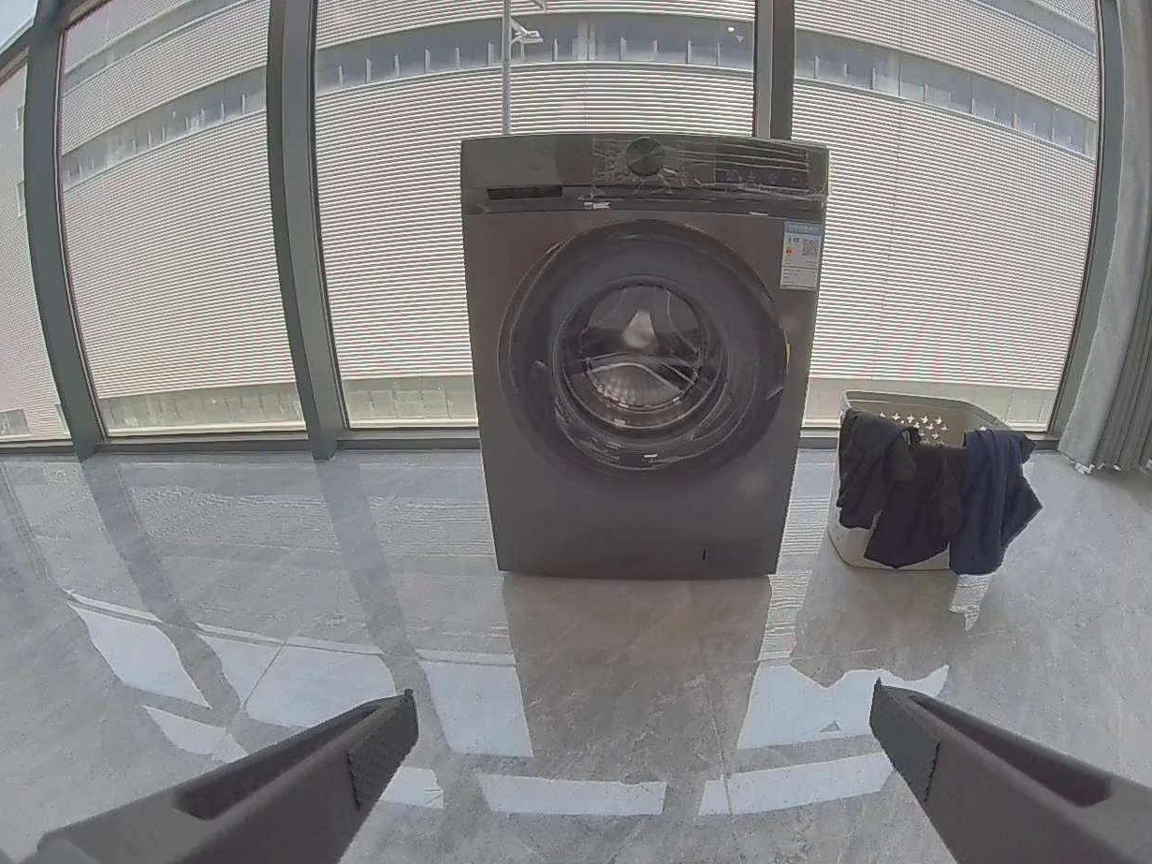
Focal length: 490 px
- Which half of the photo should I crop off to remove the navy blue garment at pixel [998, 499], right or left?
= right
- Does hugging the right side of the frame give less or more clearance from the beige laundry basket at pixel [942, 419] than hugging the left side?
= less
